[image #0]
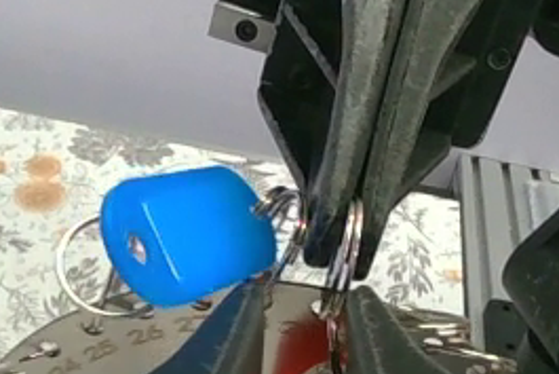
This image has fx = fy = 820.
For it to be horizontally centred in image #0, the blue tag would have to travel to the right.
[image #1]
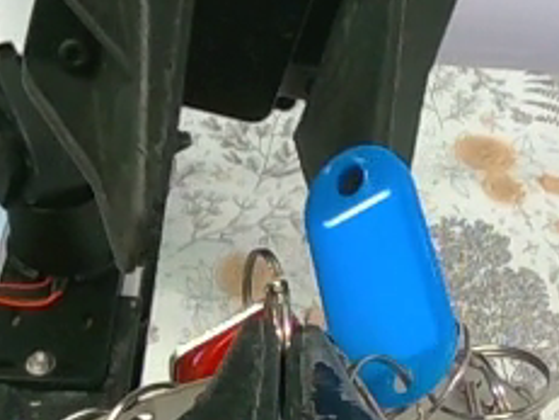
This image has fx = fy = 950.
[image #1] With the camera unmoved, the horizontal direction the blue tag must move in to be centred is left.
